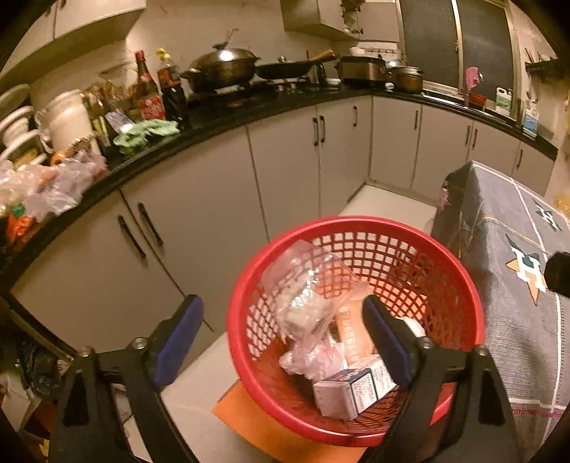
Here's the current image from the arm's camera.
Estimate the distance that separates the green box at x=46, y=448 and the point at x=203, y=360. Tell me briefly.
This photo doesn't show any green box.
Give a pixel on a round red plastic lattice basket, and its distance along the optical axis in cm.
x=356, y=228, 22.4 centimeters
Can you tell how far the small white printed cardboard box is from the camera? Tell me briefly.
13.1 centimeters.
Is an orange mat in the frame? Answer yes or no.
yes
